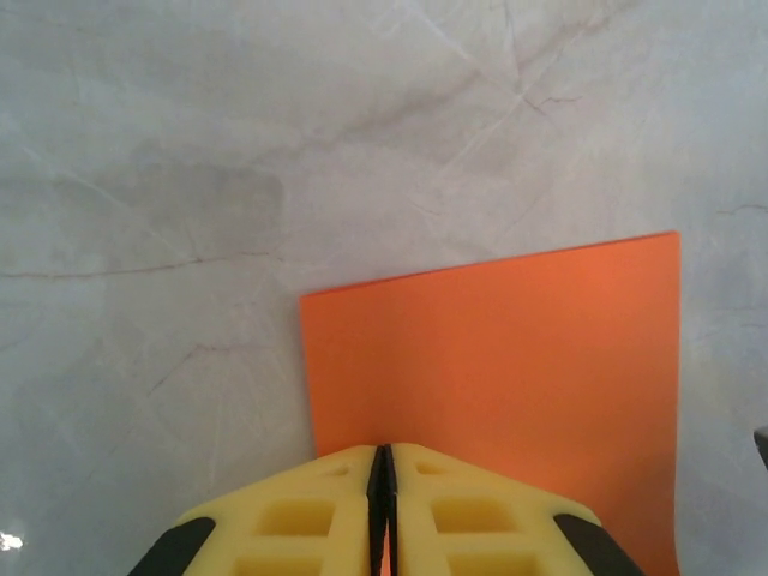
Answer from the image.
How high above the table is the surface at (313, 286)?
0.0 inches

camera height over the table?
3.2 inches

